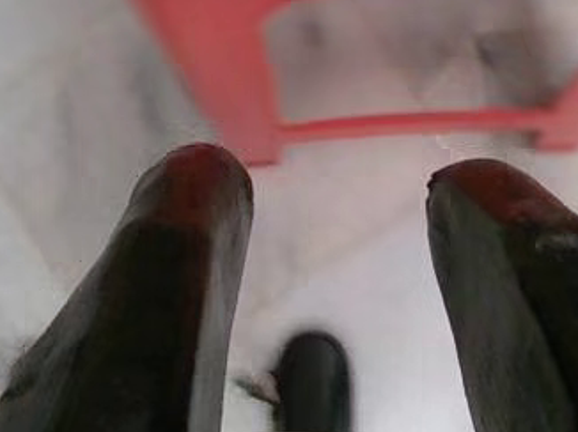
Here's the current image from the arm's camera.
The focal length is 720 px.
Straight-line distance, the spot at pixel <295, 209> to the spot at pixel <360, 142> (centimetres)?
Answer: Approximately 8.5 centimetres
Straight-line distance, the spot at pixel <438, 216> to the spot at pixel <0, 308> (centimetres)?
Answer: Approximately 65.7 centimetres
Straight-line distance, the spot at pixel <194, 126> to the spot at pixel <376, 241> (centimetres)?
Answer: Approximately 19.7 centimetres
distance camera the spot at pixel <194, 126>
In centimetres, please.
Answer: Approximately 66.1 centimetres
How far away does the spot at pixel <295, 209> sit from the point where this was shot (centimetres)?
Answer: Approximately 65.0 centimetres
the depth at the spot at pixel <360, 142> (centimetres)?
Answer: Approximately 64.5 centimetres
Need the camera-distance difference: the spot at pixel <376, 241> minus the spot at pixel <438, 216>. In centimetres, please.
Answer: Approximately 53.9 centimetres
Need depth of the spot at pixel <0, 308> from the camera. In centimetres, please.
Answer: Approximately 68.6 centimetres
